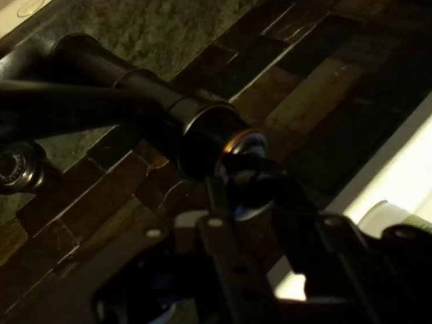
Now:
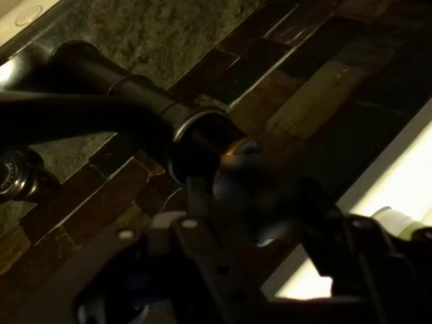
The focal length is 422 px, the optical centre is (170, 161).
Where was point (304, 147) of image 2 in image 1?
[304, 142]
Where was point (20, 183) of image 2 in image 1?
[28, 174]
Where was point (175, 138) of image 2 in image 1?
[185, 131]
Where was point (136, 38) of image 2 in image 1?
[137, 32]
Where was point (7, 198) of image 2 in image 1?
[14, 189]
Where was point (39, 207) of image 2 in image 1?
[37, 200]
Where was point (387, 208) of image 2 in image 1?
[385, 202]
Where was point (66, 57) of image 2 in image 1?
[69, 50]
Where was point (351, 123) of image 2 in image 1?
[349, 119]
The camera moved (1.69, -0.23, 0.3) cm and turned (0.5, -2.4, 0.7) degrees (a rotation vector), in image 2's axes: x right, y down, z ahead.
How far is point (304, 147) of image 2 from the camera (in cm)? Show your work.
Same point in image 1: (304, 142)
Lens distortion: small
With the camera's turn undone = (304, 142) rotated by (-0.5, 2.4, -0.7) degrees = (323, 144)
Disparity in x = 323 − 304 = 19 px
Pixels from centre = 323 − 170 = 153 px
Depth = (focal length × move right − pixels from centre × move ahead) / disparity = (422 × 1.69 − 153 × 0.3) / 19 = (713.18 − 45.9) / 19 = 667.28 / 19 = 35.1 cm
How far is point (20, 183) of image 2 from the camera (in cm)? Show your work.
Same point in image 1: (28, 174)
Lens distortion: small
With the camera's turn undone = (28, 174) rotated by (-0.5, 2.4, -0.7) degrees = (48, 179)
Disparity in x = 48 − 20 = 28 px
Pixels from centre = 48 − 170 = -122 px
Depth = (focal length × move right − pixels from centre × move ahead) / disparity = (422 × 1.69 − (-122) × 0.3) / 28 = (713.18 − (-36.6)) / 28 = 749.78 / 28 = 26.8 cm
